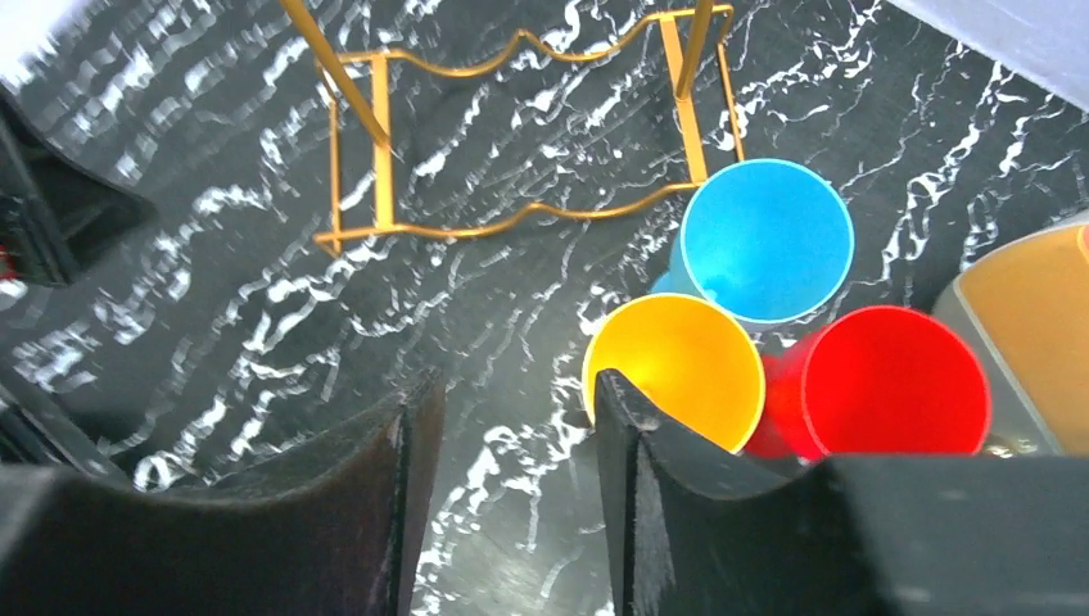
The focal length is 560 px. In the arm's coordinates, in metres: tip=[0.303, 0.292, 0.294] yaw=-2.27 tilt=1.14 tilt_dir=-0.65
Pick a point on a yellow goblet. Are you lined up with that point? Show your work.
Yellow goblet: pixel (674, 366)
Spot straight below the gripper: (566, 432)
Error right in the picture ≈ 0.069 m
Error up in the picture ≈ 0.032 m
Picture right, in the arm's axes = (cos(yaw), sin(yaw)) = (cos(-2.27), sin(-2.27)) = (-0.644, -0.765)
Picture up, in the arm's axes = (-sin(yaw), cos(yaw)) = (0.765, -0.644)
Move = error right × picture right + error up × picture up = 0.069 × (-0.644, -0.765) + 0.032 × (0.765, -0.644) = (-0.020, -0.073) m
Goal = tip + move = (0.303, 0.292) + (-0.020, -0.073) = (0.283, 0.219) m
Length of the move = √((-0.020)² + (-0.073)²) = 0.076 m
Lined up (within 0.02 m)? 0.076 ≥ 0.02, so no
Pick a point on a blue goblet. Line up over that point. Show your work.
Blue goblet: pixel (767, 238)
Spot straight below the gripper: (566, 432)
Error right in the picture ≈ 0.125 m
Error up in the picture ≈ 0.104 m
Picture right, in the arm's axes = (cos(yaw), sin(yaw)) = (cos(-2.27), sin(-2.27)) = (-0.644, -0.765)
Picture up, in the arm's axes = (-sin(yaw), cos(yaw)) = (0.765, -0.644)
Move = error right × picture right + error up × picture up = 0.125 × (-0.644, -0.765) + 0.104 × (0.765, -0.644) = (-0.001, -0.163) m
Goal = tip + move = (0.303, 0.292) + (-0.001, -0.163) = (0.302, 0.129) m
Length of the move = √((-0.001)² + (-0.163)²) = 0.163 m
Already lined up (within 0.02 m)? 0.163 ≥ 0.02, so no
